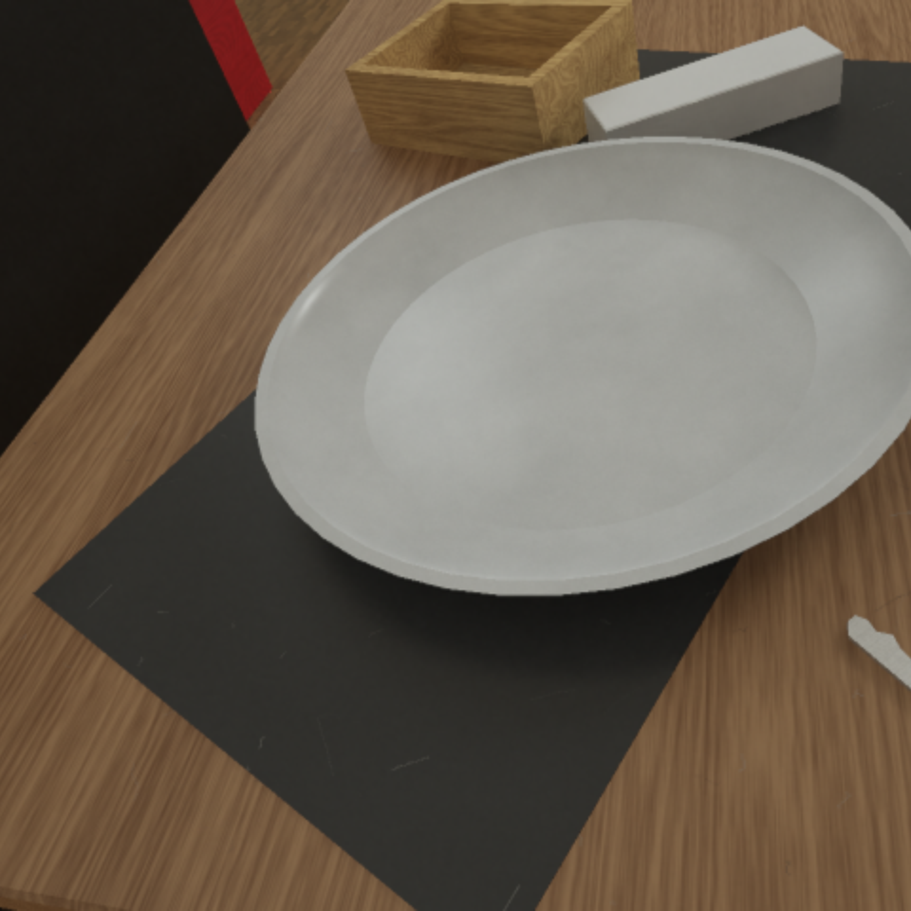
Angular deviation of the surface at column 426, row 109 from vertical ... 0 degrees
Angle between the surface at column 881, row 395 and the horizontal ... 35 degrees
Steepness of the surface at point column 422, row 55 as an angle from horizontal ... 90 degrees
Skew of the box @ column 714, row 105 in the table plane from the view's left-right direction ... 10 degrees
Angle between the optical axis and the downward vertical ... 45 degrees
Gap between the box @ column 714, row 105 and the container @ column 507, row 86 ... 0.3 inches
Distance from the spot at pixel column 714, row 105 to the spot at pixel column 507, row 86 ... 3.9 inches
